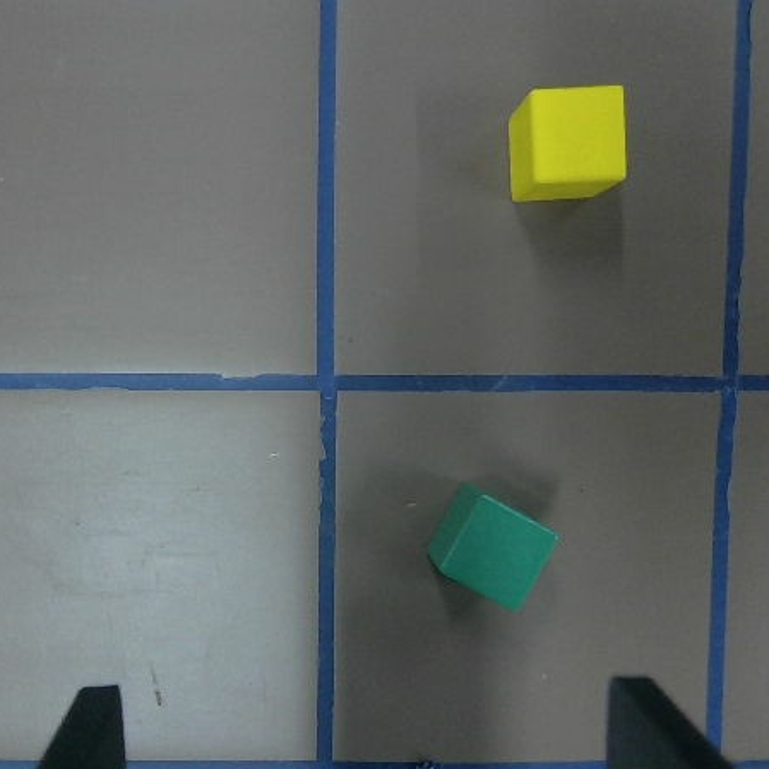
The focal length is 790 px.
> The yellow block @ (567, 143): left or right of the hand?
Right
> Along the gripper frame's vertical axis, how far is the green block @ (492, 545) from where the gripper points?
Down 4.4 cm
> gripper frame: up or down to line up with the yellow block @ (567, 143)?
Up
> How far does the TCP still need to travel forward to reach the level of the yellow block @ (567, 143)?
Approx. 28.0 cm
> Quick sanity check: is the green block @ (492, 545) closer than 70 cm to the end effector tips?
Yes
